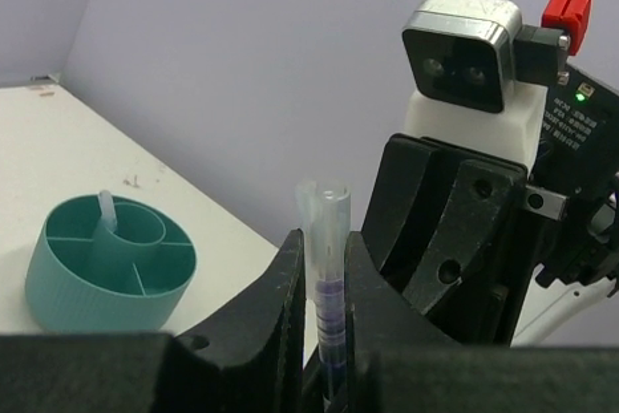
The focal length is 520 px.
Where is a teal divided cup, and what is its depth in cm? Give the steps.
Location: (136, 256)
Endpoints: (31, 263), (195, 263)
Span in the image = 195 − 31 = 164 px
Physical span ≈ 15.0 cm
Depth = focal length × physical span / span in the image = 520 × 15.0 / 164 = 47.6 cm
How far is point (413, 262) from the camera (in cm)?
21.3
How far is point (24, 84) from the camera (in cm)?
84.8
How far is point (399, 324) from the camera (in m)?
0.08
